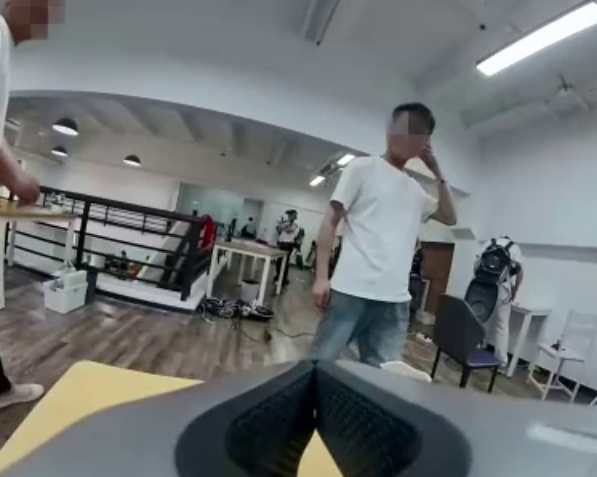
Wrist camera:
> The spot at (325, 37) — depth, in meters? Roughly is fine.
Roughly 2.50 m
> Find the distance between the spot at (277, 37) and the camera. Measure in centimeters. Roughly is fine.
Roughly 244 cm
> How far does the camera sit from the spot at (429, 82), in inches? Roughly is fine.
Roughly 105 in
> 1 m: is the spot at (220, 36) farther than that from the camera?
Yes
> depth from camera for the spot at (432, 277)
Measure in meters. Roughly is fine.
Roughly 3.99 m
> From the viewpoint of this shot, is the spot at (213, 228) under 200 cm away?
No
